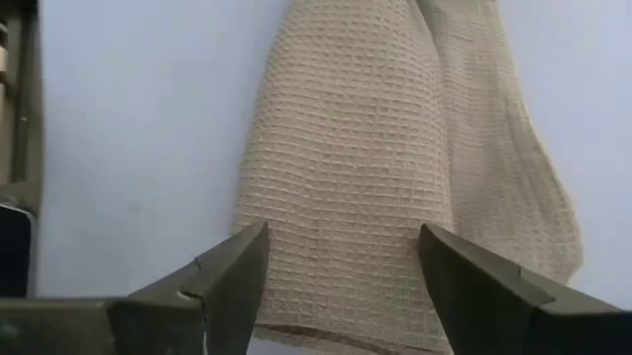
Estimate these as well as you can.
[request] camera view, up or down, to get the fingers pointed at the cloth at column 393, row 144
[reply] Shift up.
[request] Is the cloth at column 393, row 144 rightward of where the gripper currently is? True or false?
[reply] true
[request] how far forward along the gripper's pointing direction is the cloth at column 393, row 144 relative to the finger tips
(Unit: centimeters)
[reply] I'd say 2.4 cm.
